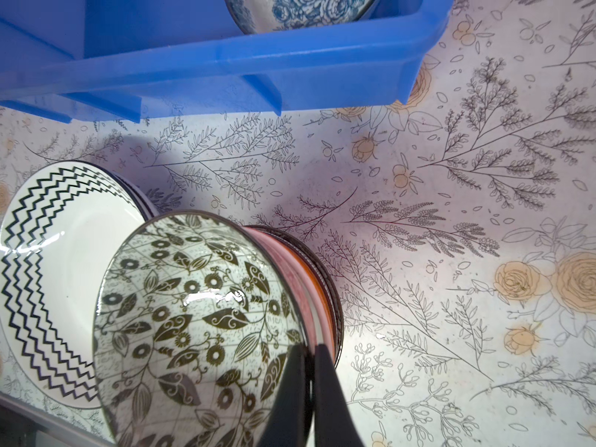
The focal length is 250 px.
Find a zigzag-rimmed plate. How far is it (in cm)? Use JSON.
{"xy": [72, 215], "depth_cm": 25.8}
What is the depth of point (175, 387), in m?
0.14
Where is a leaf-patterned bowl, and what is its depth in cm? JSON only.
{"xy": [199, 325], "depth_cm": 15.6}
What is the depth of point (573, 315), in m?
0.17
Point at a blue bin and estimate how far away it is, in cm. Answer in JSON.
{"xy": [179, 70], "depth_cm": 13.7}
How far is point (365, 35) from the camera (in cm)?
10.9
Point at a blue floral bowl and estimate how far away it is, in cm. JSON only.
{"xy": [259, 16], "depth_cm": 18.6}
